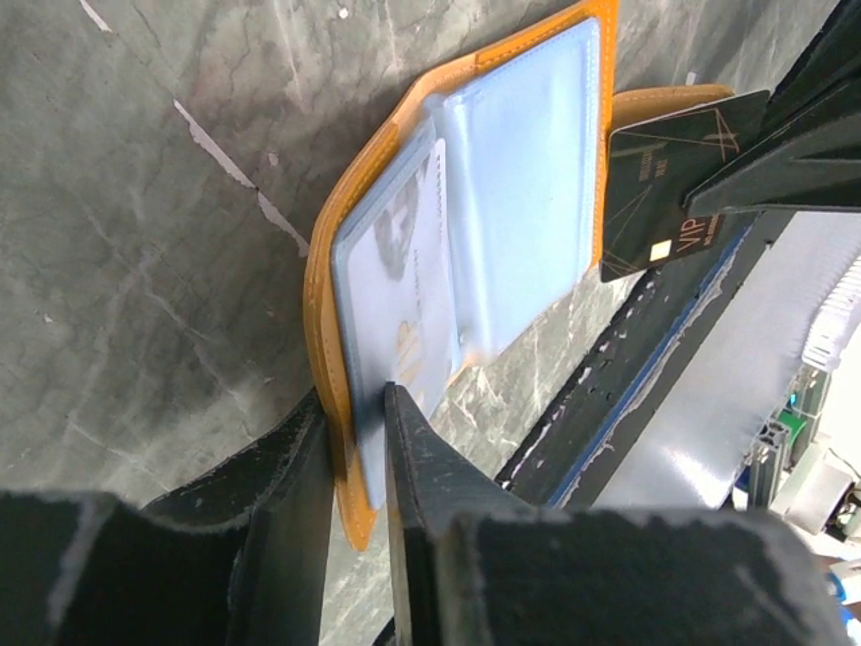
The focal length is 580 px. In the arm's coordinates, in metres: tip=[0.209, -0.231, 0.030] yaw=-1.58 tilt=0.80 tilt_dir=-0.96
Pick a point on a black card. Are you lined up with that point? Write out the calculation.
Black card: pixel (669, 151)
Where the gripper would land if lowered vertically: (360, 394)
Gap right in the picture ≈ 0.145 m
Gap up in the picture ≈ 0.046 m
Picture right, in the arm's axes = (cos(yaw), sin(yaw)) = (cos(-1.58), sin(-1.58)) = (-0.009, -1.000)
Picture up, in the arm's axes = (-sin(yaw), cos(yaw)) = (1.000, -0.009)
Move = gap right * picture right + gap up * picture up = 0.145 * (-0.009, -1.000) + 0.046 * (1.000, -0.009) = (0.045, -0.145) m
Target = tip + move = (0.209, -0.231) + (0.045, -0.145) = (0.254, -0.376) m
Length of the move = sqrt(0.045^2 + (-0.145)^2) = 0.152 m
Lined up (within 0.02 m)? 0.152 >= 0.02, so no
